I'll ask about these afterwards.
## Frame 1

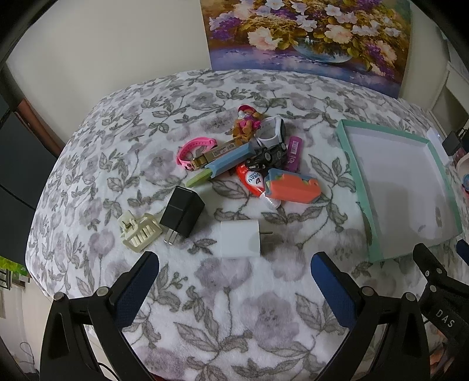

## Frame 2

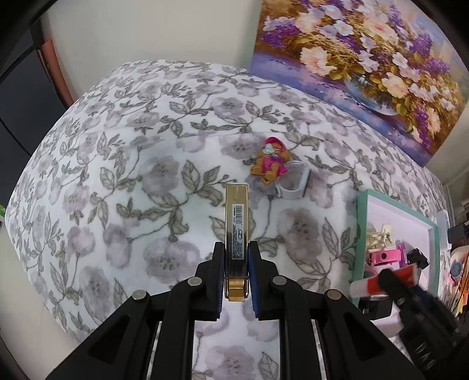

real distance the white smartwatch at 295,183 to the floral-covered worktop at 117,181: 26.4 centimetres
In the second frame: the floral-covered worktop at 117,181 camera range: 23.8 centimetres
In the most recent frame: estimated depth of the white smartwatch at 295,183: 23.3 centimetres
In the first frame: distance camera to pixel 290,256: 19.9 centimetres
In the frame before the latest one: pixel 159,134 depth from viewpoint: 31.7 centimetres
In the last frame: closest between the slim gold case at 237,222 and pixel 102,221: the slim gold case at 237,222
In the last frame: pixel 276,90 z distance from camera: 35.3 centimetres
